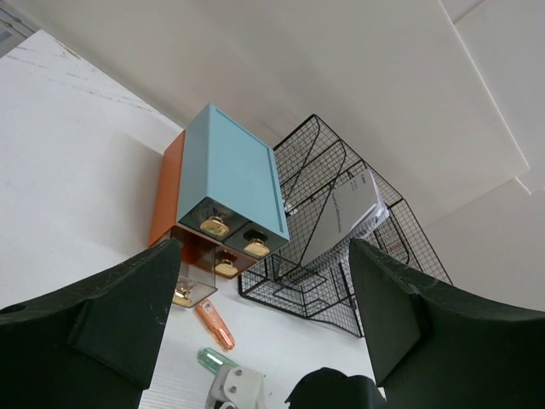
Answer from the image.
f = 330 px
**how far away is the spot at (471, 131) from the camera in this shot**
about 84.3 cm

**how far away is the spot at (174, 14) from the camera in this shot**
about 61.5 cm

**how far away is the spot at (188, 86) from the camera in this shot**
about 71.2 cm

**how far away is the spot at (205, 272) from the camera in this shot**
about 54.8 cm

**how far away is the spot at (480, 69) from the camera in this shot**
about 73.1 cm

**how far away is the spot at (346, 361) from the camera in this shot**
about 72.1 cm

